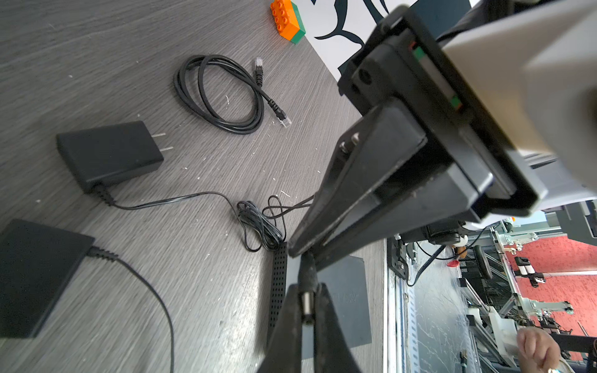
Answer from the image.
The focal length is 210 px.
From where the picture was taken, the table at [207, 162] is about 22 cm away.
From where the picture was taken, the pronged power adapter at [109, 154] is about 15 cm away.
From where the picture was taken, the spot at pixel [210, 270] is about 19 cm away.
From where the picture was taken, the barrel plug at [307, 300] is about 8 cm away.
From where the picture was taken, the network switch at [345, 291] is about 28 cm away.
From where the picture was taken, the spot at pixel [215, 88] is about 26 cm away.
